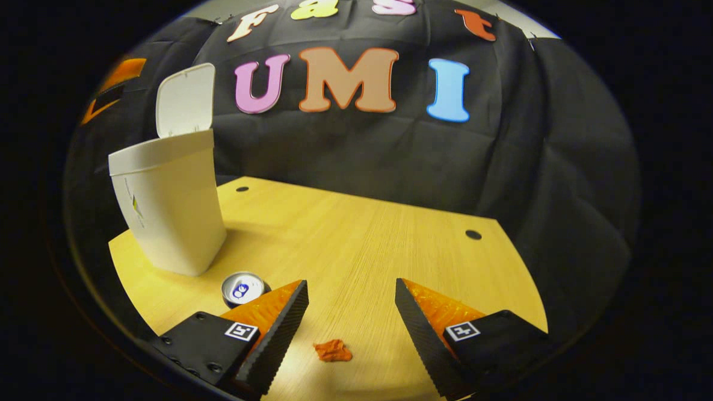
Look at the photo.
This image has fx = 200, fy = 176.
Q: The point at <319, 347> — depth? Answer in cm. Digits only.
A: 16.5
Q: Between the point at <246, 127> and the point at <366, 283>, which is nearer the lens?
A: point at <366, 283>
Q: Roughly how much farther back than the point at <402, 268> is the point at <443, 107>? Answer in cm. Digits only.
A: 21.6
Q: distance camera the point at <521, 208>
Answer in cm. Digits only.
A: 58.9
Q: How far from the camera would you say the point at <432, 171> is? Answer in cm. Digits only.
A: 62.3
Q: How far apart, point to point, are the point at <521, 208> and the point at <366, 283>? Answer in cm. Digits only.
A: 72.7
